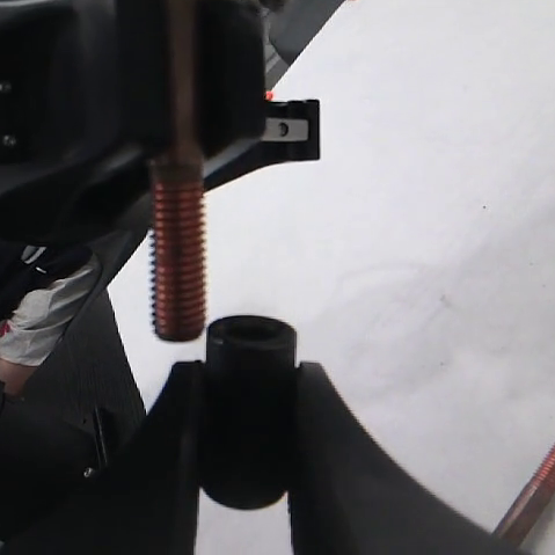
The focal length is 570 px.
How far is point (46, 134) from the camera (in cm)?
10.1
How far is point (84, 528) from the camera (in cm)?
6.7
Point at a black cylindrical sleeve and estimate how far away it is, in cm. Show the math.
Position in the image: (250, 404)
Opposite edges: (243, 509), (252, 316)
Size in pixels = √((252 - 243)² + (509 - 316)²) = 193 px
Actual size ≈ 3.7 cm
Depth = focal length · actual size / size in pixels = 570 · 3.7 / 193 = 10.9 cm
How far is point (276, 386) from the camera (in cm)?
10.7
